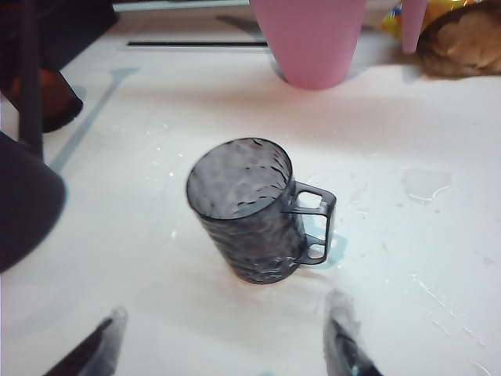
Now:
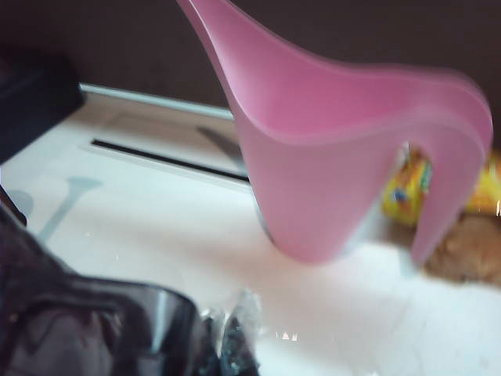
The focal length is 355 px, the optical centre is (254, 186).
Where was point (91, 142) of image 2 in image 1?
[127, 44]
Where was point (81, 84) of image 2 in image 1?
[113, 5]
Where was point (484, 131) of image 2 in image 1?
out of view
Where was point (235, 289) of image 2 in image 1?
[254, 116]
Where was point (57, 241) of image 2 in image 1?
[109, 110]
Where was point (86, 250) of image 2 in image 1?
[132, 112]
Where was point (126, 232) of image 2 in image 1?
[162, 96]
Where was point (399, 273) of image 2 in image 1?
[402, 82]
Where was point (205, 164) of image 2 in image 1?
[225, 40]
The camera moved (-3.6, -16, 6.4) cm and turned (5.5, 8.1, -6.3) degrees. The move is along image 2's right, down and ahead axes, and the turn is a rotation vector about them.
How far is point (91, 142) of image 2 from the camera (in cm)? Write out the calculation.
Match in image 1: (127, 44)
Lens distortion: small
With the camera's turn undone = (127, 44) rotated by (-5.5, -8.1, 6.3) degrees = (88, 59)
Parallax in y = 59 - 142 = -83 px
Pixels from centre = 59 - 186 = -127 px
Depth = (focal length × move down - pixels from centre × move ahead) / parallax = (355 × (-16) - (-127) × 6.4) / (-83) = (-5680 - (-812.8)) / (-83) = -4867.2 / (-83) = 58.6 cm
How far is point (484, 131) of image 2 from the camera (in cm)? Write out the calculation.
Match in image 1: out of view, so can't triangulate
Estimated depth ≈ 24.3 cm
